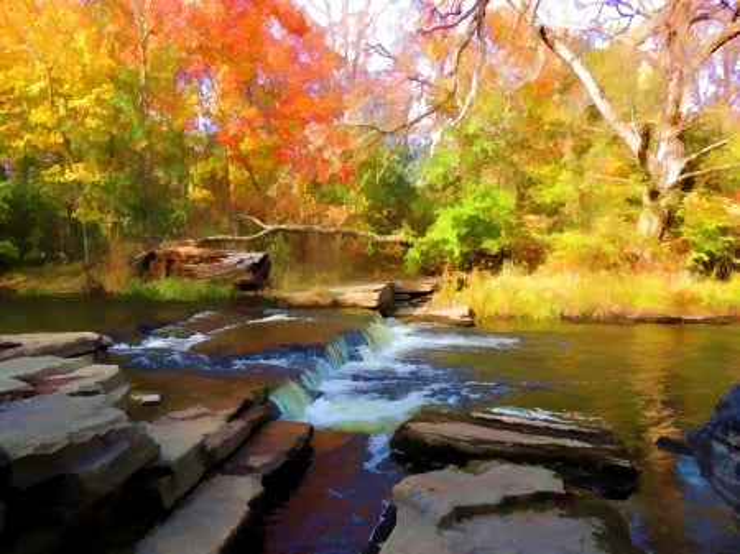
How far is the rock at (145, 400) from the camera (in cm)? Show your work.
Endpoints: (130, 399), (161, 399)
True size ≈ 26.0 cm
Size in pixels = 161 - 130 = 31 px
Focal length ≈ 670 px
Depth = focal length * true size / size in pixels = 670 * 26.0 / 31 = 561.9 cm
